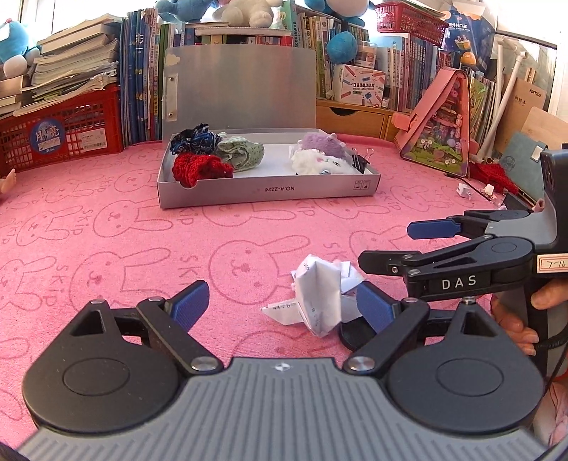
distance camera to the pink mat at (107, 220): 0.264 m.
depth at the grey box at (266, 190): 0.317 m.
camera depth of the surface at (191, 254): 0.238 m.
